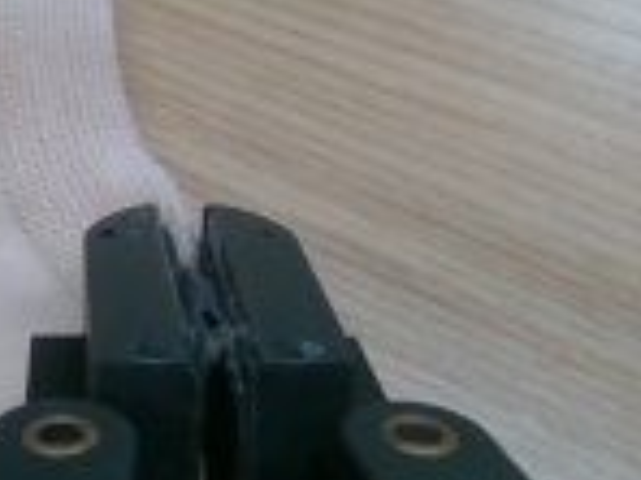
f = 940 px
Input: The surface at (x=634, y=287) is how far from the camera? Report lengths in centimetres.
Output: 12.6 centimetres
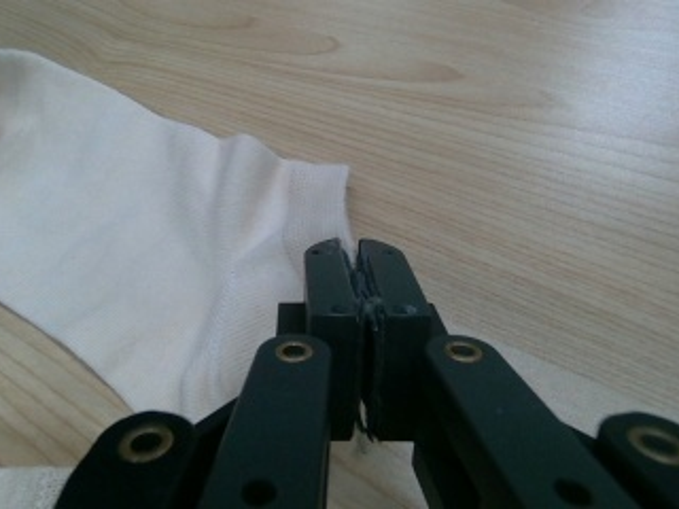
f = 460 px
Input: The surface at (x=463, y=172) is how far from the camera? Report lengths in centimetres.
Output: 15.2 centimetres
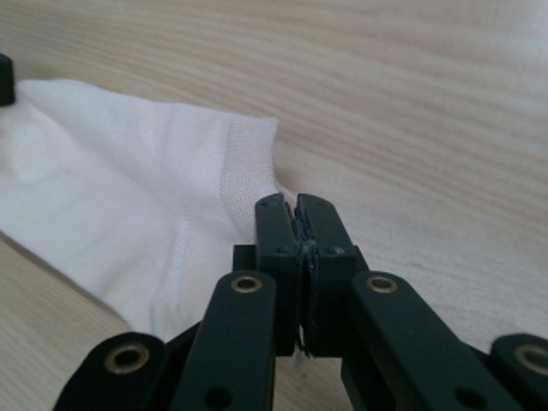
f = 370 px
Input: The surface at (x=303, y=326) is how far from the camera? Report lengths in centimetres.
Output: 8.2 centimetres
